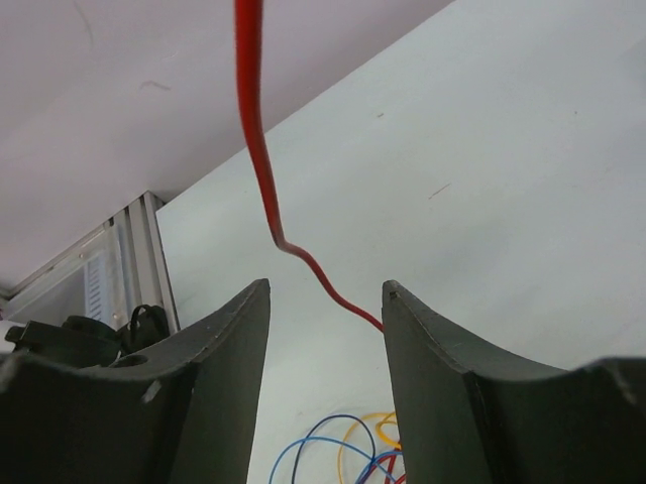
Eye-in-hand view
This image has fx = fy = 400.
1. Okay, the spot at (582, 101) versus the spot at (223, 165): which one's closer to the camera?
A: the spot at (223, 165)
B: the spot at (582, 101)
B
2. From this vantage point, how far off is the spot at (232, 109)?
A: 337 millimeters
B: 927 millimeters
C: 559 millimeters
C
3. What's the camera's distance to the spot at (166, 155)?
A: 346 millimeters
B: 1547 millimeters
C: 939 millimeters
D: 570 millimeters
D
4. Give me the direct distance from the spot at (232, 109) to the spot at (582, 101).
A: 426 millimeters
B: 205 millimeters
A
